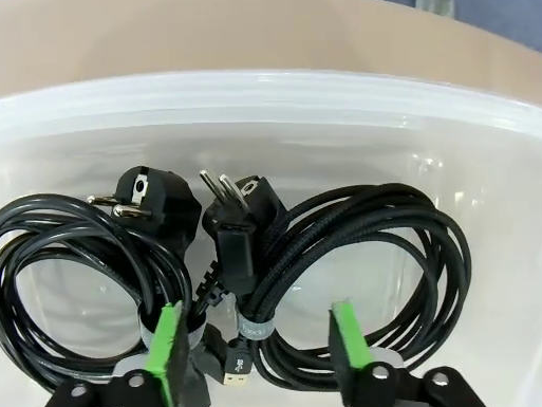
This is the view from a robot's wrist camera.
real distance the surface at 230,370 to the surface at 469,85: 21.1 cm.
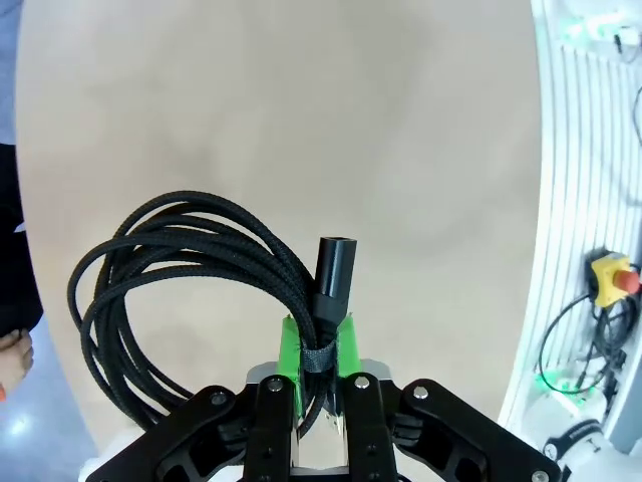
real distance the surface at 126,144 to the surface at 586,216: 69.2 cm.
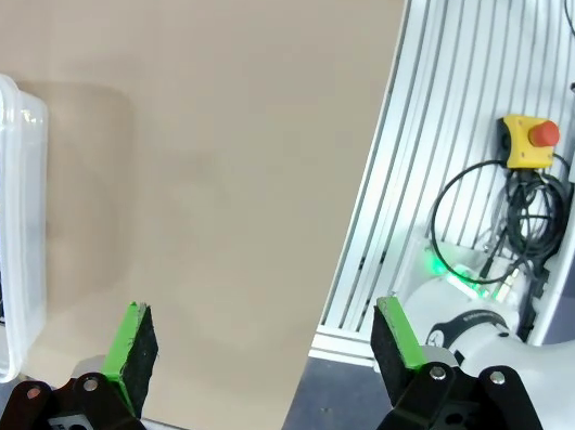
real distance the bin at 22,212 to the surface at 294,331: 33.0 cm.
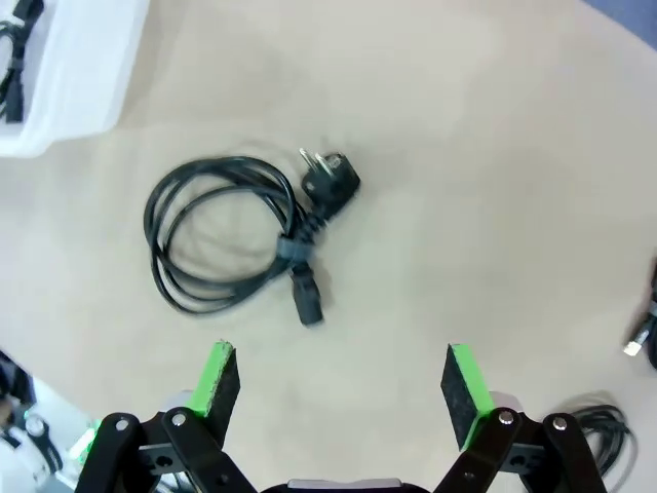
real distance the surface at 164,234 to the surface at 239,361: 13.2 cm.
